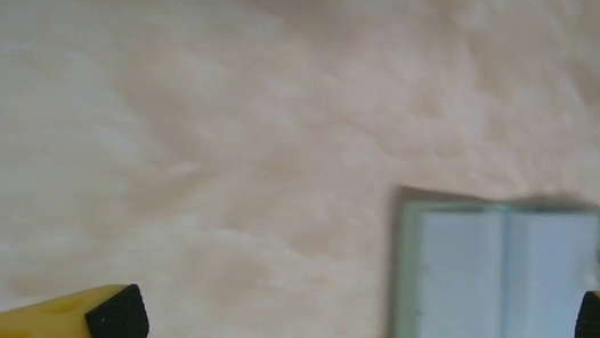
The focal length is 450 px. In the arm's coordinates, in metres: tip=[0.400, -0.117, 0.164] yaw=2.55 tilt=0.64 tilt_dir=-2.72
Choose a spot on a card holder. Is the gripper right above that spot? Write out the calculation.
Card holder: pixel (499, 289)
Going straight down, the gripper lands at: (254, 234)
Offset right in the picture: about 0.145 m
Offset up in the picture: about -0.038 m
Picture right, in the arm's axes = (cos(yaw), sin(yaw)) = (cos(2.55), sin(2.55)) = (-0.830, 0.558)
Picture up, in the arm's axes = (-sin(yaw), cos(yaw)) = (-0.558, -0.830)
Move = offset right * picture right + offset up * picture up = 0.145 * (-0.830, 0.558) + (-0.038) * (-0.558, -0.830) = (-0.099, 0.112) m
New position = tip + move = (0.400, -0.117) + (-0.099, 0.112) = (0.301, -0.005) m
Distance to move = sqrt((-0.099)^2 + 0.112^2) = 0.149 m
Lined up (within 0.02 m)? 0.149 >= 0.02, so no
